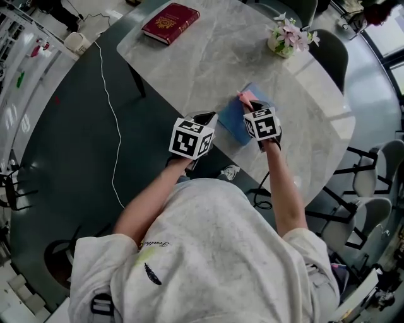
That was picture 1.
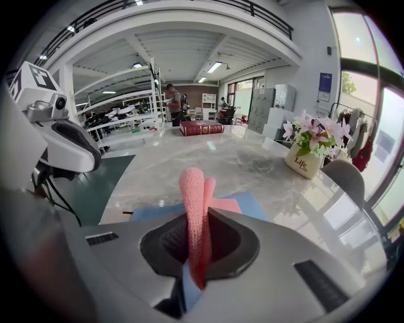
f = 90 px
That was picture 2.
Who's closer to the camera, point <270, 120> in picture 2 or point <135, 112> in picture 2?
Point <135, 112> in picture 2
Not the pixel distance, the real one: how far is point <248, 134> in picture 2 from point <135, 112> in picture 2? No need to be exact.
About 221 centimeters
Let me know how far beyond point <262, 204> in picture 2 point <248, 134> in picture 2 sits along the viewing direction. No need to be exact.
About 38 centimeters
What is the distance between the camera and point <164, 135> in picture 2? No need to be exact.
About 48 centimeters
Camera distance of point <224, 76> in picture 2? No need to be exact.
About 412 centimeters
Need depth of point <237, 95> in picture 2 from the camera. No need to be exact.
About 429 centimeters
